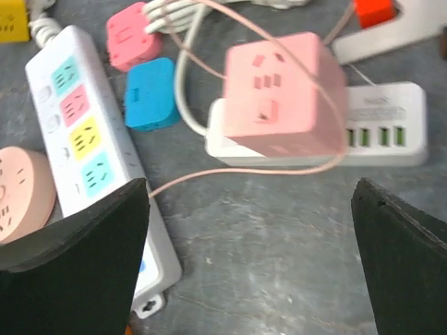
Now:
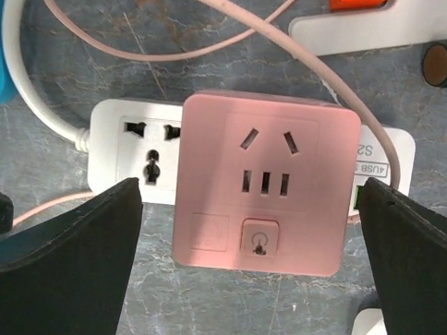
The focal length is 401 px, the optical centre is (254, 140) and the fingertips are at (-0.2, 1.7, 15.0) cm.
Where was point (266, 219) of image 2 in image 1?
[270, 101]
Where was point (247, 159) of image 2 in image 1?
[258, 71]
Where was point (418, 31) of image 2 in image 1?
[429, 27]
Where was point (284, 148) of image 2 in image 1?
[276, 60]
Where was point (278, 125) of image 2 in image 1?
[270, 51]
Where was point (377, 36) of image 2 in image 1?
[397, 37]
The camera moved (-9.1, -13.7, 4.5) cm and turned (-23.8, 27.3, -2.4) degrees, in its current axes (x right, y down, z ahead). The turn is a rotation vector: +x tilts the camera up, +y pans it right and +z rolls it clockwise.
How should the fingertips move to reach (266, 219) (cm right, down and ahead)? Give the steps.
Same point in image 1: (270, 101)
Lens distortion: small
Without the rotation = (270, 101) rotated by (23.8, -27.3, 2.4) degrees = (56, -109)
Parallax in y = -109 − 219 = -328 px
Pixels from centre = -109 − 140 = -249 px
Depth = (focal length × move down − pixels from centre × move ahead) ÷ parallax = (401 × (-13.7) − (-249) × 4.5) ÷ (-328) = (-5493.7 − (-1120.5)) ÷ (-328) = -4373.2 ÷ (-328) = 13.3 cm
Right of the camera = (x − centre x) × depth ÷ focal length = (266 − 254) × 13.3 ÷ 401 = 0.4 cm
Down from the camera = (y − centre y) × depth ÷ focal length = (219 − 140) × 13.3 ÷ 401 = 2.6 cm
Offset = (right, down, depth) − fingertips = (0.4, 2.6, 13.3) − (-0.2, 1.7, 15.0) = (0.6, 0.9, -1.7) cm
Would the fingertips close on that exact spot? yes
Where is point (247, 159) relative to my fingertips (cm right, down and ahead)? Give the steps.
Same point in image 1: (258, 71)
Lens distortion: small
Without the rotation = (258, 71) rotated by (23.8, -27.3, 2.4) degrees = (36, -159)
Parallax in y = -159 − 159 = -318 px
Pixels from centre = -159 − 140 = -299 px
Depth = (focal length × move down − pixels from centre × move ahead) ÷ parallax = (401 × (-13.7) − (-299) × 4.5) ÷ (-318) = (-5493.7 − (-1345.5)) ÷ (-318) = -4148.2 ÷ (-318) = 13.0 cm
Right of the camera = (x − centre x) × depth ÷ focal length = (247 − 254) × 13.0 ÷ 401 = -0.2 cm
Down from the camera = (y − centre y) × depth ÷ focal length = (159 − 140) × 13.0 ÷ 401 = 0.6 cm
Offset = (right, down, depth) − fingertips = (-0.2, 0.6, 13.0) − (-0.2, 1.7, 15.0) = (0.0, -1.1, -2.0) cm
Would the fingertips close on that exact spot? no
